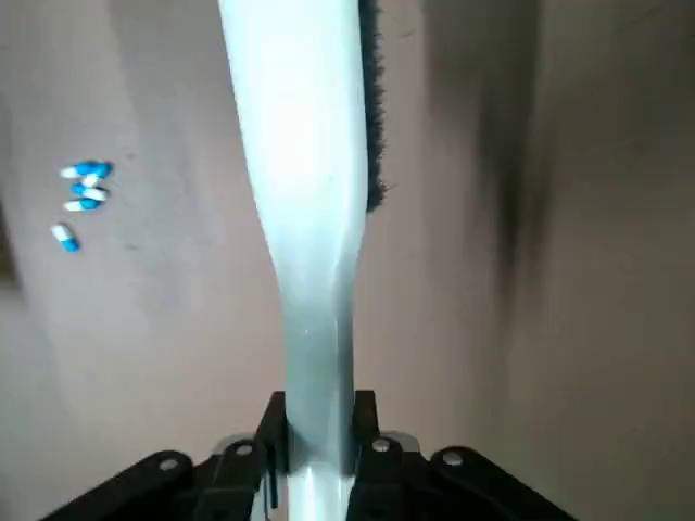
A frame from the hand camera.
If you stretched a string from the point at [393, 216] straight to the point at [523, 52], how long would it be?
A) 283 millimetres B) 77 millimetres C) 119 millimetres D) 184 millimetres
C)
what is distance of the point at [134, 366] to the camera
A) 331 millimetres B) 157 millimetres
A)
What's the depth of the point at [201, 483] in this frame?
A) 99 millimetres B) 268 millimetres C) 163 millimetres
A)
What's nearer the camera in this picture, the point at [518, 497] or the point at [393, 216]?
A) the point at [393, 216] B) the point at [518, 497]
B)
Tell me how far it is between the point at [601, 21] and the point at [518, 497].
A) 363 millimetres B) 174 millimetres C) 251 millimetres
C)
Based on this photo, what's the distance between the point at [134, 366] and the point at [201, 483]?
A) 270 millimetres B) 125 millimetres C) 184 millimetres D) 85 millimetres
A)
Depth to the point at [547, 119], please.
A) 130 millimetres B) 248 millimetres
B)
